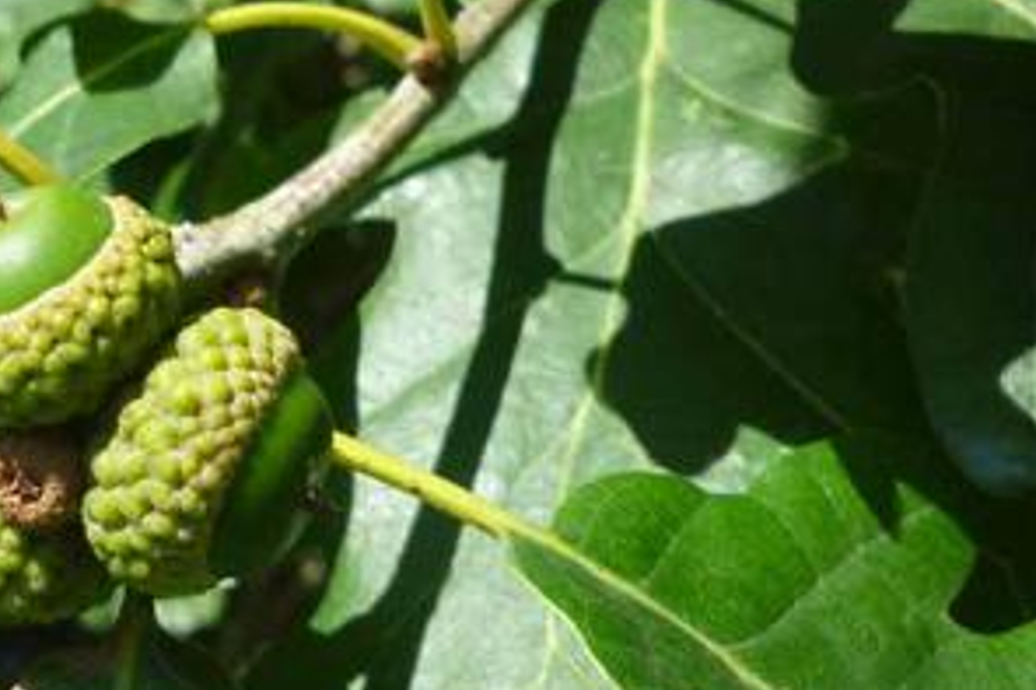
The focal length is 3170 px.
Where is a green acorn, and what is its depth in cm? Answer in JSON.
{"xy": [208, 457], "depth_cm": 17.9}
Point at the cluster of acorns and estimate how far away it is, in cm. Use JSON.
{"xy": [8, 369], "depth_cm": 17.8}
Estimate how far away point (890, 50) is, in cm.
21.9
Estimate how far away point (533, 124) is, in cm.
23.5
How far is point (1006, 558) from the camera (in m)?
0.20
